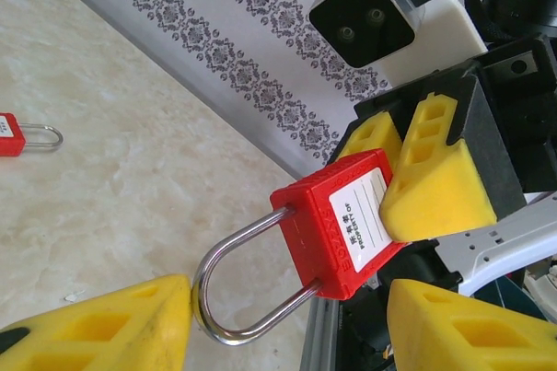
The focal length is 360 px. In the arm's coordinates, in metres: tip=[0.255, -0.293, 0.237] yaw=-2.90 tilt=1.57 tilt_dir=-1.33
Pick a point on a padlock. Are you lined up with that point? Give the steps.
Padlock: at (326, 213)
Spot straight below the gripper: (267, 317)
Error right in the image ≈ 0.004 m
Error up in the image ≈ 0.026 m
Image right, in the arm's axes = (cos(yaw), sin(yaw)) = (cos(-2.90), sin(-2.90)) = (-0.971, -0.239)
Image up, in the arm's axes = (-sin(yaw), cos(yaw)) = (0.239, -0.971)
Move = error right * image right + error up * image up = 0.004 * (-0.971, -0.239) + 0.026 * (0.239, -0.971) = (0.002, -0.026) m
Goal = tip + move = (0.255, -0.293) + (0.002, -0.026) = (0.257, -0.319) m
Length of the move = sqrt(0.002^2 + (-0.026)^2) = 0.026 m
Lined up (within 0.02 m)? 0.026 >= 0.02, so no
